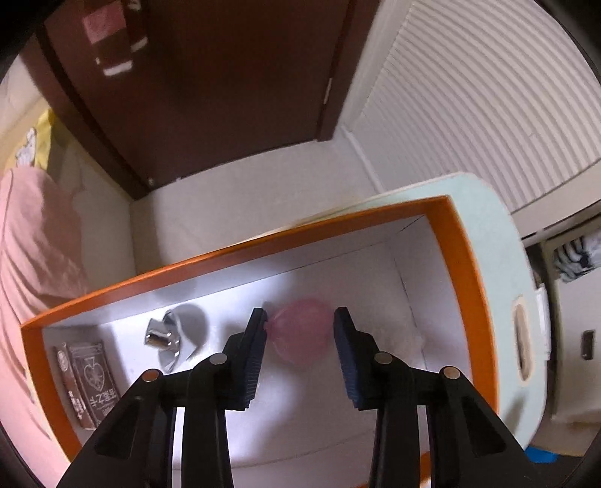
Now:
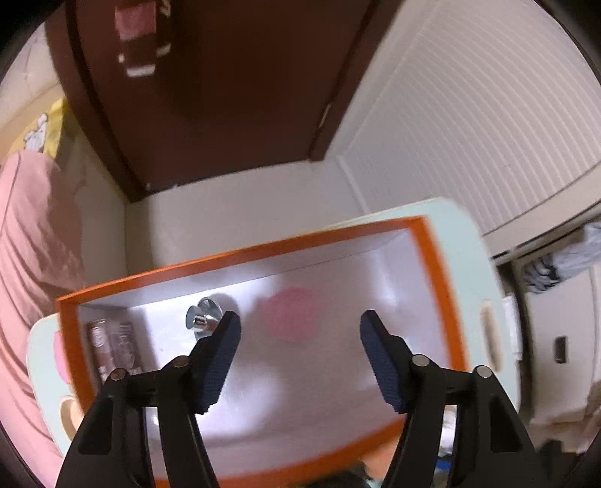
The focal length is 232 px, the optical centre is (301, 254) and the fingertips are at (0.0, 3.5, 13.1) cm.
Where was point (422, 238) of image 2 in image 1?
[443, 225]
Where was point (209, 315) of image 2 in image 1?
[170, 333]
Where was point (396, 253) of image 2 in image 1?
[413, 244]
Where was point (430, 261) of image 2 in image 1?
[452, 252]
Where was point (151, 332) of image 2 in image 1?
[120, 352]
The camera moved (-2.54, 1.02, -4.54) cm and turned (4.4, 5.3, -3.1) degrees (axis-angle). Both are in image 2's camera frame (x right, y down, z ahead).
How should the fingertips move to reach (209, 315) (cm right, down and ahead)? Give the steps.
In image 1: (170, 333)
Lens distortion: too large to triangulate
Estimated depth ≈ 14.0 cm
Right of the camera ≈ -6.0 cm
Down from the camera ≈ 4.0 cm
Offset = (right, down, depth) - fingertips = (-6.0, 4.0, 14.0) - (0.0, 3.5, 13.1) = (-6.0, 0.5, 0.9) cm
Between the fingers? no
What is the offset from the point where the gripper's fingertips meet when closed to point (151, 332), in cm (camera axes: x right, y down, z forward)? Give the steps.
In image 1: (120, 352)
Lens distortion: too large to triangulate
Estimated depth ≈ 14.1 cm
Right of the camera ≈ -11.2 cm
Down from the camera ≈ 5.9 cm
Offset = (right, down, depth) - fingertips = (-11.2, 5.9, 14.1) - (0.0, 3.5, 13.1) = (-11.2, 2.4, 1.0) cm
Between the fingers? no
